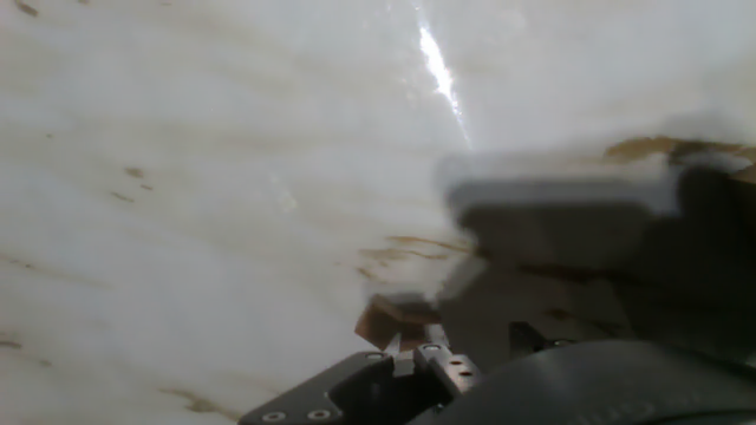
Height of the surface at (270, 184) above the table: 0 mm
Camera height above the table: 289 mm
